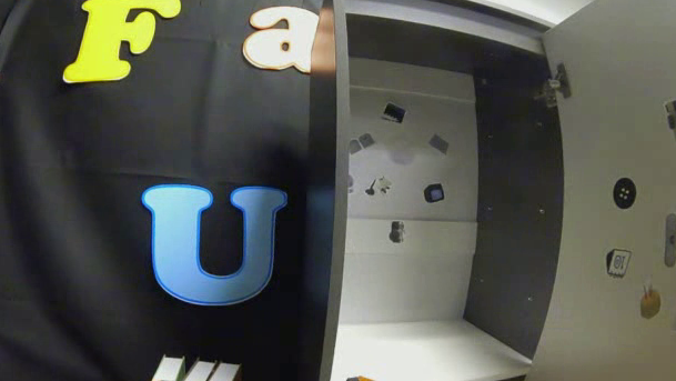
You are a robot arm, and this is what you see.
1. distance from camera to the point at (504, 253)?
64.1 centimetres.
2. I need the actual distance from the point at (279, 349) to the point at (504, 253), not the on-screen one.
56.3 centimetres.
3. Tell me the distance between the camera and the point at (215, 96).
76.4 centimetres.
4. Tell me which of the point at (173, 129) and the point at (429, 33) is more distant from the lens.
The point at (173, 129).
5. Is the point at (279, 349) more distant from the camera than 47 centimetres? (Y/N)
Y.
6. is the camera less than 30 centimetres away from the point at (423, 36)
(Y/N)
N.
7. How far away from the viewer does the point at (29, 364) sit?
50.7 centimetres.
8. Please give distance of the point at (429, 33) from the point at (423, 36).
1.7 centimetres.
